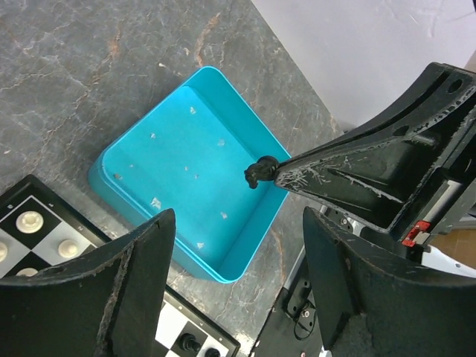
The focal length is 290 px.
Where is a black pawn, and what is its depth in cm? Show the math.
Pixel: (189, 343)
Opposite edges: (180, 340), (199, 344)
Span in the image = sqrt((199 - 180)^2 + (344 - 340)^2) = 19 px
Actual span: about 2.0 cm
Distance from the camera = focal length * actual span / span in the image = 290 * 2.0 / 19 = 30.5 cm
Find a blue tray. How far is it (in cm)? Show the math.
Pixel: (182, 159)
Opposite edges: (144, 117), (263, 237)
Span in the image = sqrt((263 - 144)^2 + (237 - 117)^2) = 169 px
Actual span: about 19.3 cm
Distance from the camera = focal length * actual span / span in the image = 290 * 19.3 / 169 = 33.1 cm
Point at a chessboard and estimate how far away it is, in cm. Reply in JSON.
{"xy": [45, 233], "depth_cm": 24.5}
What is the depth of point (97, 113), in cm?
30.4
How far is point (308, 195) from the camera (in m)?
0.192
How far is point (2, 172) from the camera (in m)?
0.249
